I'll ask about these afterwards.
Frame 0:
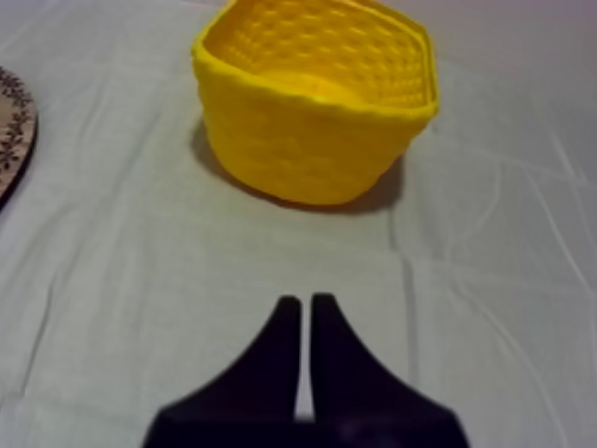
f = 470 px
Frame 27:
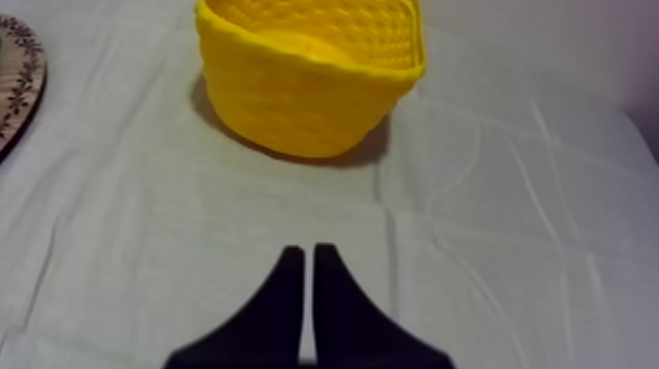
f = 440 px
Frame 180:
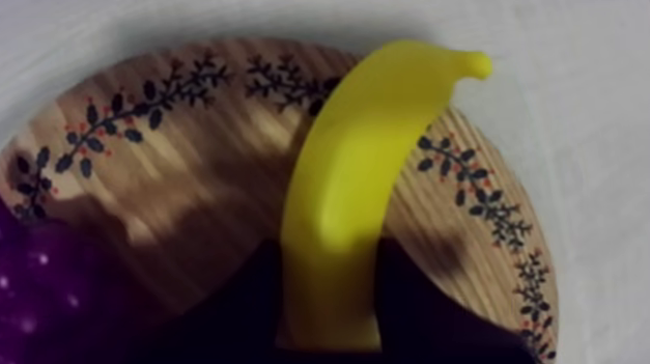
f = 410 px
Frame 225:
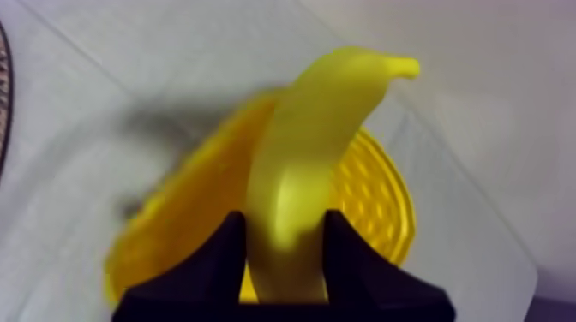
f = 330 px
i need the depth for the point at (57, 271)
Approximately 23 cm
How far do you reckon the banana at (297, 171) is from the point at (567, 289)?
Approximately 88 cm
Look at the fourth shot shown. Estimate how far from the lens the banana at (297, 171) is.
Approximately 13 cm
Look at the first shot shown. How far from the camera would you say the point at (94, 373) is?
Approximately 24 cm
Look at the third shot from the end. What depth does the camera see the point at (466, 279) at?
Approximately 33 cm
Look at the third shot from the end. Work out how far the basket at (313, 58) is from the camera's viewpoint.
Approximately 27 cm
